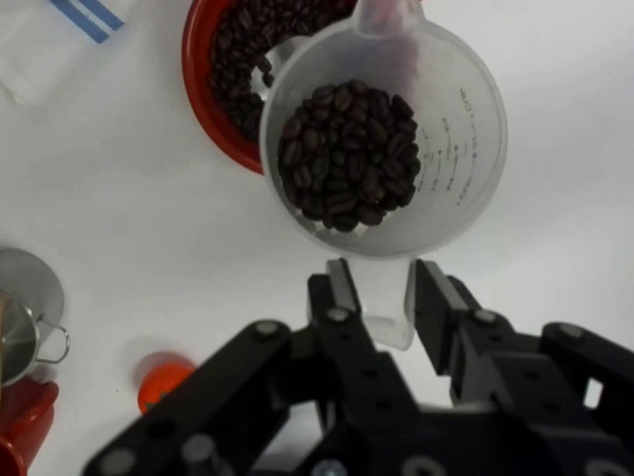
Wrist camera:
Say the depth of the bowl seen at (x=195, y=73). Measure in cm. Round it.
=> 33 centimeters
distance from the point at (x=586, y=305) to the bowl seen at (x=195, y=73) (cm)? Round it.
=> 42 centimeters
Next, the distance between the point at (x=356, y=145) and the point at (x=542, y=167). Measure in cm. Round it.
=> 29 centimeters
